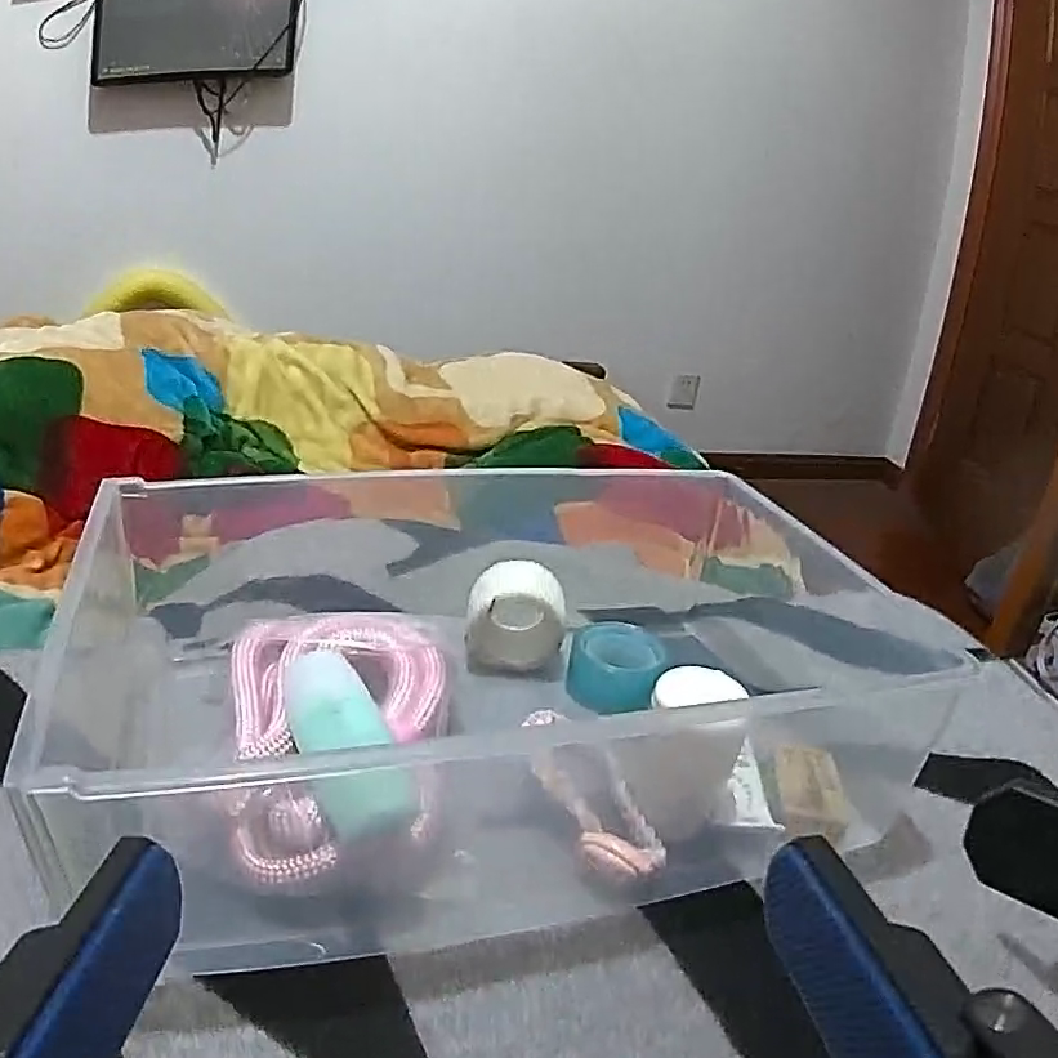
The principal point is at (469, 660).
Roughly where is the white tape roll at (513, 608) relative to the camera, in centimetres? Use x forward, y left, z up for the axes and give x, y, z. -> (29.5, -1.4, 0.8)
